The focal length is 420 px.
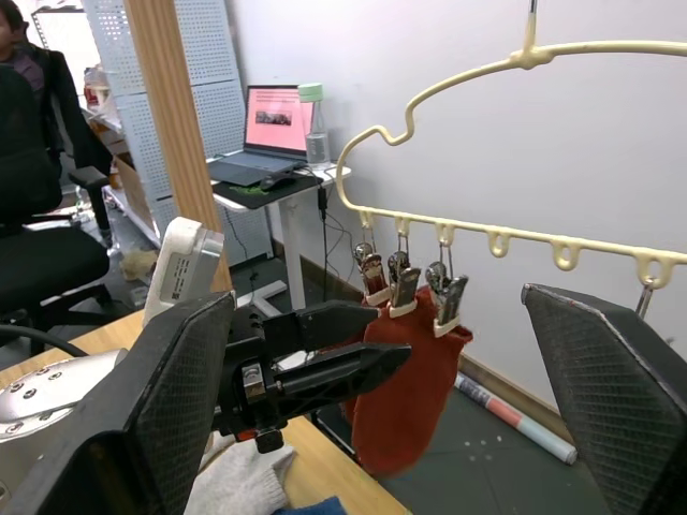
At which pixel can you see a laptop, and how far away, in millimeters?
(280,119), 1392 millimeters

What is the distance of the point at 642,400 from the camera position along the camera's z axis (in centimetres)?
6.5

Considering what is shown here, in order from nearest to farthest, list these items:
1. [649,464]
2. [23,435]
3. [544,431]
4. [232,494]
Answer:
1. [649,464]
2. [23,435]
3. [232,494]
4. [544,431]

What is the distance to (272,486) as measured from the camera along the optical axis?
1.214ft

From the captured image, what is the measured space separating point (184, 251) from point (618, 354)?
0.164 meters

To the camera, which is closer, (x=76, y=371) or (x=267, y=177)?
(x=76, y=371)

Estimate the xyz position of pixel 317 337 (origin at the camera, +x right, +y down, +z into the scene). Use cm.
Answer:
(-1.6, 4.9, 25.1)

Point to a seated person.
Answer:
(22, 64)

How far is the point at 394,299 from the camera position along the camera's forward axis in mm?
285

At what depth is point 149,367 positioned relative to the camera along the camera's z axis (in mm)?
67

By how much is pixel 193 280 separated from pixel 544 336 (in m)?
0.149

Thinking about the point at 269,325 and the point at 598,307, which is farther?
the point at 269,325

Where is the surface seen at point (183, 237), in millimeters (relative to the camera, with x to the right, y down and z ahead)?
(-71, -8, 183)

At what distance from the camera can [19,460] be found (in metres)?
0.191

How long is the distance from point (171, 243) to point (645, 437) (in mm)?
175

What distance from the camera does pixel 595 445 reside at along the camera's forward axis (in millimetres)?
77

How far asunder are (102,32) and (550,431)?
1.784 meters

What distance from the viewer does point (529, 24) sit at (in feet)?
0.590

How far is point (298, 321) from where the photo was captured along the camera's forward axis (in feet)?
0.796
